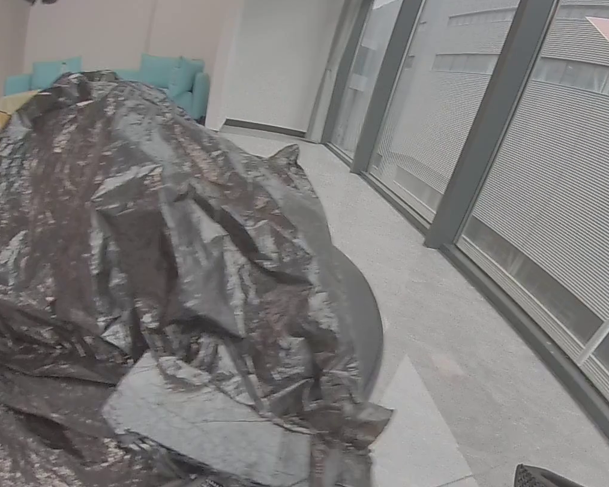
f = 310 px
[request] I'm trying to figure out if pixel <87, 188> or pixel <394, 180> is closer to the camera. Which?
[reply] pixel <87, 188>
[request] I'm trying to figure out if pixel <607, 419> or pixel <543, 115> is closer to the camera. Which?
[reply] pixel <607, 419>
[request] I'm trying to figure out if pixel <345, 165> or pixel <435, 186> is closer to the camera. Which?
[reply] pixel <435, 186>
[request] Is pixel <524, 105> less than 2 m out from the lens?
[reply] yep
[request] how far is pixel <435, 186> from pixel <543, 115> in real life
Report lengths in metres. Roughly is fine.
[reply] approximately 0.8 m
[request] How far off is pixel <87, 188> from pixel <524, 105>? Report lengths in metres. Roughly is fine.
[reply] approximately 1.7 m
